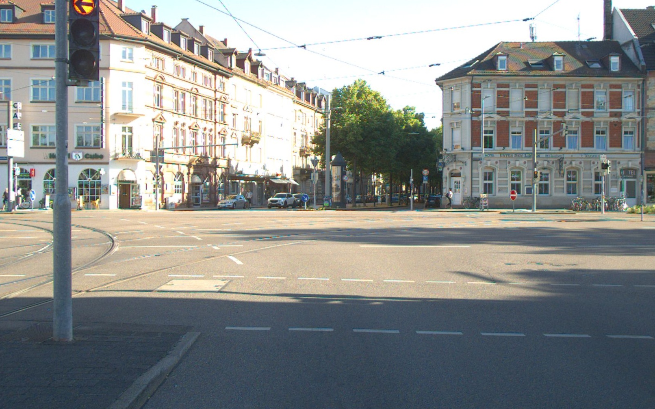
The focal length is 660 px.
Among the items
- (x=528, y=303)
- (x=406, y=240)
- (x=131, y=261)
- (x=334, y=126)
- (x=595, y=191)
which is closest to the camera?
(x=528, y=303)

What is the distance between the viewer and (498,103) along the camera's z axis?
57635 mm

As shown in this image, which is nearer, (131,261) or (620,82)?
(131,261)

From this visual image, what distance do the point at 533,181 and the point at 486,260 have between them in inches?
1627

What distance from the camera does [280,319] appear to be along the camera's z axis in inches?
294

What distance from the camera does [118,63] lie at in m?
57.2

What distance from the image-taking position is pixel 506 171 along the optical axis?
57659 millimetres

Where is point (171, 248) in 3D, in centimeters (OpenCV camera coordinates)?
(-370, 99, 1559)

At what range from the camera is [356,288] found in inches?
390

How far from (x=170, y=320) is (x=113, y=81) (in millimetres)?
53754

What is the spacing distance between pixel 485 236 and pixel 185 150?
168 ft

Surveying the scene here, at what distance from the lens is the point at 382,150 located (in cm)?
6904

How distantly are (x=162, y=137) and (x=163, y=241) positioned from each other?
153ft

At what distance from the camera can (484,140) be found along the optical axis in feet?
209

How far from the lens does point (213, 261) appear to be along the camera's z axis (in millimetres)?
12939

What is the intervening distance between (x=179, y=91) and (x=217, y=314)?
6039 centimetres

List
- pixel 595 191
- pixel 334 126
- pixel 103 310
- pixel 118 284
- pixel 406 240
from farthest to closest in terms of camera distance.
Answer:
pixel 334 126
pixel 595 191
pixel 406 240
pixel 118 284
pixel 103 310

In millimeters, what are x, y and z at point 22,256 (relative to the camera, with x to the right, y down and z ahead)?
(-6372, 1042, 13789)

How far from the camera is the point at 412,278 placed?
36.4 feet

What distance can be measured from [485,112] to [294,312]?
2059 inches

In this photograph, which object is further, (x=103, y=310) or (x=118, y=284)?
(x=118, y=284)

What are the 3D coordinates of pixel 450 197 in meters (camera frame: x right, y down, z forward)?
(10.67, -0.62, 56.79)

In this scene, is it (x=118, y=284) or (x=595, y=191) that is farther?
(x=595, y=191)
